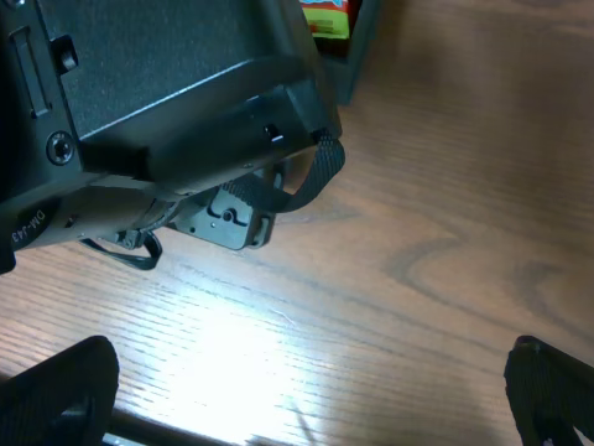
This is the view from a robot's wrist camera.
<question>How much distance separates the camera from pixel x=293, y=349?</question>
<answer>About 12.3 inches.</answer>
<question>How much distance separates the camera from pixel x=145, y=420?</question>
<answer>About 12.6 inches.</answer>
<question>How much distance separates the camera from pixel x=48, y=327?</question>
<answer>About 13.0 inches.</answer>
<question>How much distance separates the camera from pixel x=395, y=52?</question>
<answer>About 12.4 inches.</answer>
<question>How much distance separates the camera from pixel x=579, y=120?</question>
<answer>About 11.8 inches.</answer>
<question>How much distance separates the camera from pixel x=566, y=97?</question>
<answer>About 11.9 inches.</answer>
